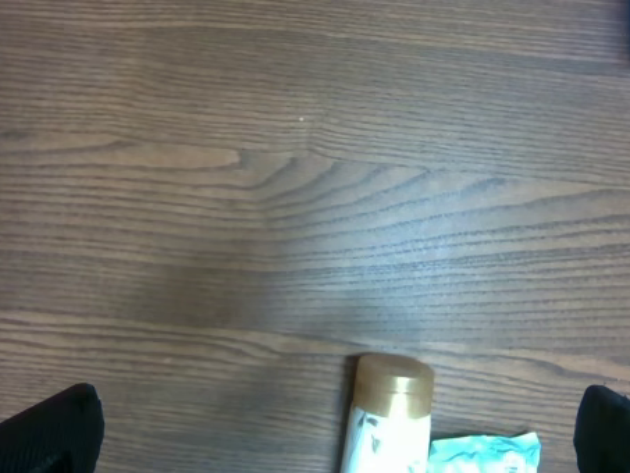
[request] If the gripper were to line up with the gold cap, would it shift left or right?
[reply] Right, that's it.
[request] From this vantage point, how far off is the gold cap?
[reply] It's about 260 millimeters away.
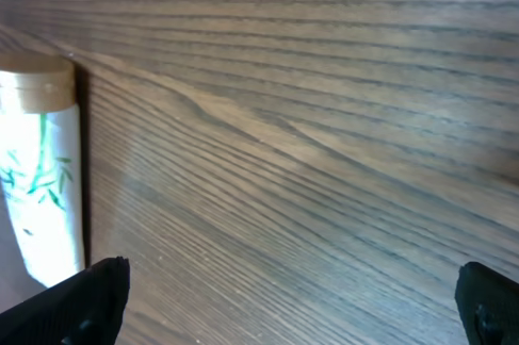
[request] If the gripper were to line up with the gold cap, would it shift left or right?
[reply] Left, that's it.
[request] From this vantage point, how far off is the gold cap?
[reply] It's about 200 millimeters away.
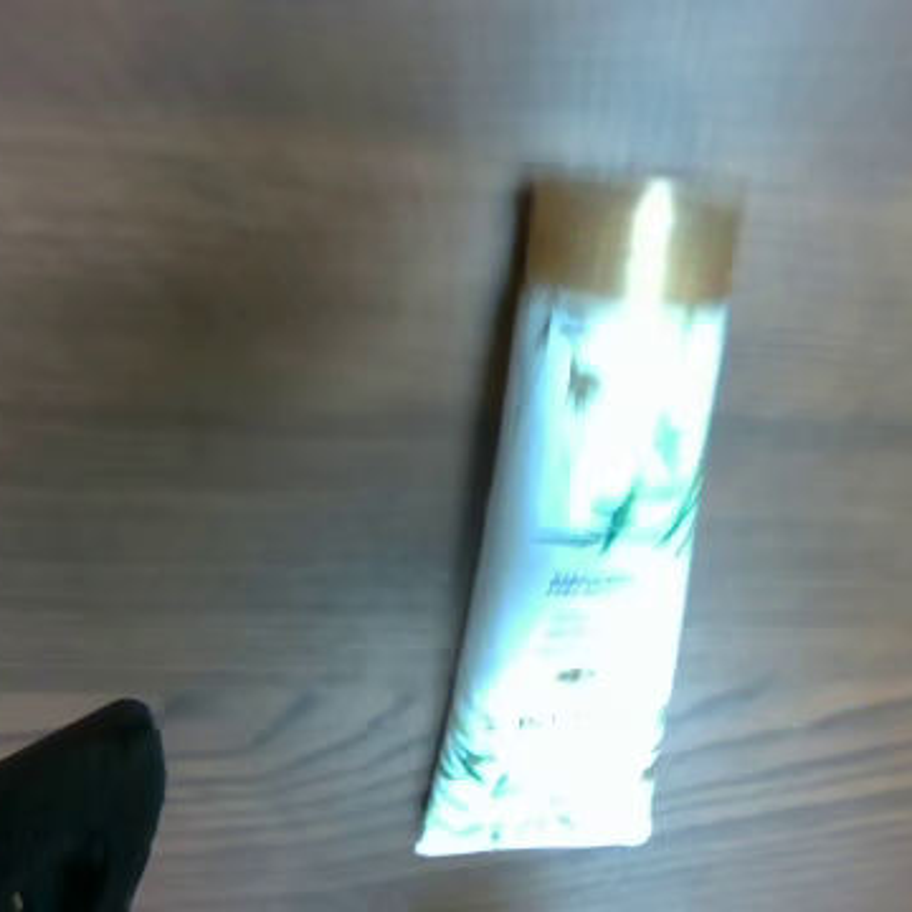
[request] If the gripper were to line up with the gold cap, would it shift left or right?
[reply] Right, that's it.
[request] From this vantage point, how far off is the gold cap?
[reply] It's about 166 millimeters away.
